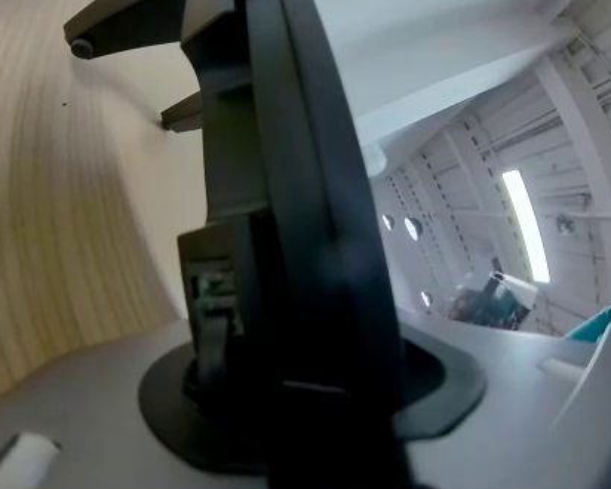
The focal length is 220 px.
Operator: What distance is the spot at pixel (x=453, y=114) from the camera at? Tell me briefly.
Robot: Depth: 1.8 metres.
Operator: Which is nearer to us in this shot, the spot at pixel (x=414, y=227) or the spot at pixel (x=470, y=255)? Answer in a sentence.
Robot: The spot at pixel (x=470, y=255) is the nearer one.
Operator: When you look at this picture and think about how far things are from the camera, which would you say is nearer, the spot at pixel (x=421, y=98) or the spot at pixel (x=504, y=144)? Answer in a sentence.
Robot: The closer one is the spot at pixel (x=421, y=98).
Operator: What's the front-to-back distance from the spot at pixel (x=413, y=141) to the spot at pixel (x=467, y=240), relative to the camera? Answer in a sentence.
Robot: It's 0.7 metres deeper.
